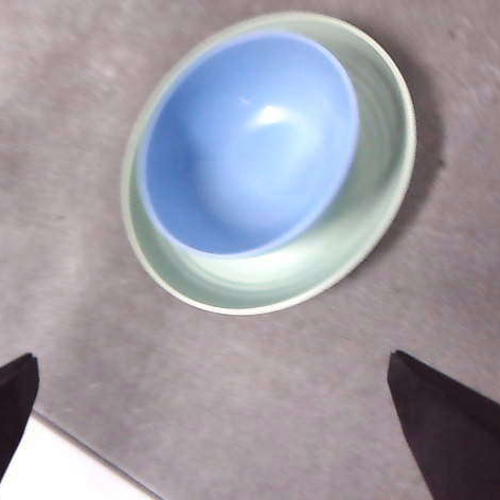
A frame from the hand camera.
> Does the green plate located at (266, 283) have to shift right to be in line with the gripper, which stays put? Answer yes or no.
No
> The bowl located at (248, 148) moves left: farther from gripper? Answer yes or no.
No
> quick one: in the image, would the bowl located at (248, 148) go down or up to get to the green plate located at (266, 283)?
down
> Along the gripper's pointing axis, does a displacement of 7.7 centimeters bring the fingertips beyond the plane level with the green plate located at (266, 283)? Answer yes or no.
No
